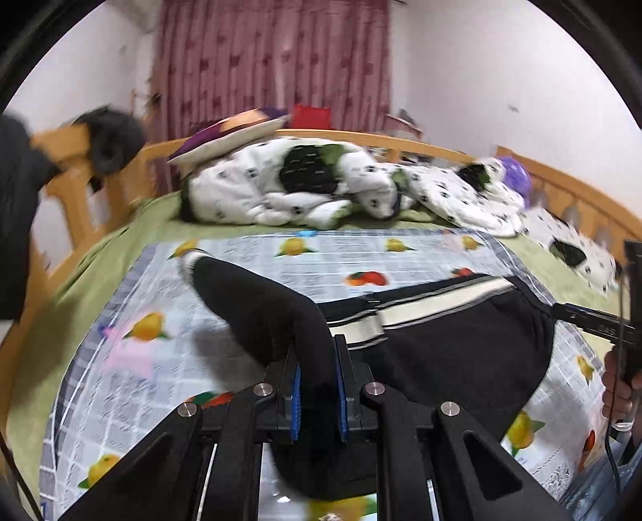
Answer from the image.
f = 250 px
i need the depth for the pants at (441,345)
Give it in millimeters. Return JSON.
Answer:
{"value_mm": 293}
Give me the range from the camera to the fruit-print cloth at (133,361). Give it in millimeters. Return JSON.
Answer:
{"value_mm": 261}
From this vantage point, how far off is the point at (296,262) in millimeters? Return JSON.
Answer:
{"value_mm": 495}
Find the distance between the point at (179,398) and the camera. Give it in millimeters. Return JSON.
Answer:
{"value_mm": 232}
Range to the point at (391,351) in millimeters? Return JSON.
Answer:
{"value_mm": 287}
